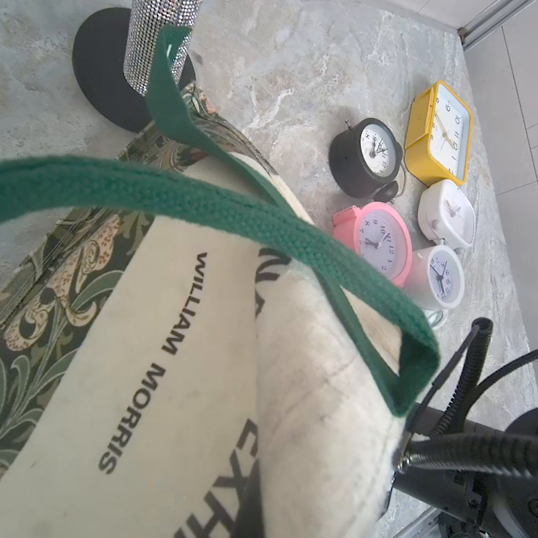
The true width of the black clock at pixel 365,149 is 9.9 cm.
